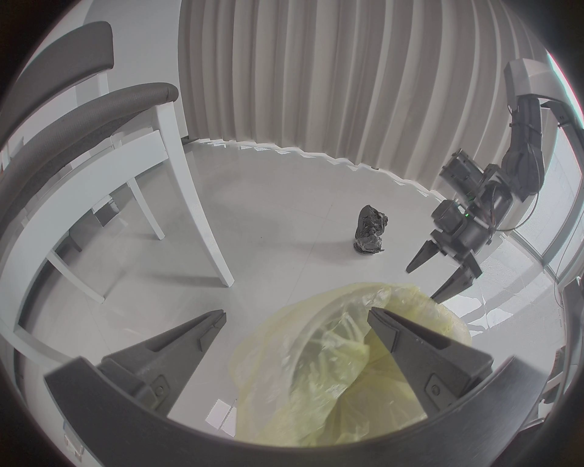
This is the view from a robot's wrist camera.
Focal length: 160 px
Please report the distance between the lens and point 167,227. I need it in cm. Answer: 58.7cm.
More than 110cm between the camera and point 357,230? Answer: No
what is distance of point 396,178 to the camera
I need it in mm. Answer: Depth: 1119mm.
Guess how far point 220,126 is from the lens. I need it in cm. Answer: Looks like 133.9cm.
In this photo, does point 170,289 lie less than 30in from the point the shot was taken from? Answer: Yes
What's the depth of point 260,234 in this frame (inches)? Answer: I'd estimate 23.5in.
